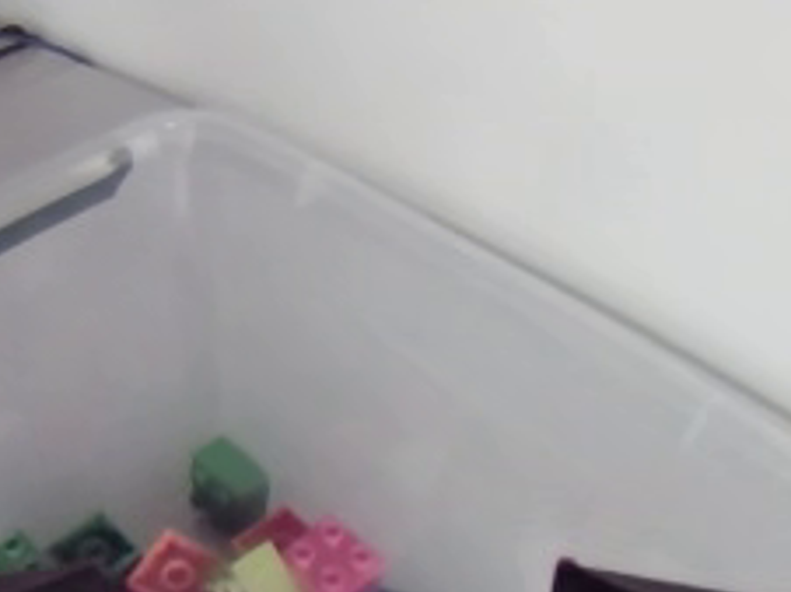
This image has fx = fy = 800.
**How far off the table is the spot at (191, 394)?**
5.8 centimetres

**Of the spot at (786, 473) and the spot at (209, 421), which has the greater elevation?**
the spot at (786, 473)

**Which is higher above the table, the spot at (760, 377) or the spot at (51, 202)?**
the spot at (51, 202)

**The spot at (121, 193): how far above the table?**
15.9 centimetres

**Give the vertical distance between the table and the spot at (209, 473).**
3.3 centimetres

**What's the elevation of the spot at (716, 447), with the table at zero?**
17.0 centimetres

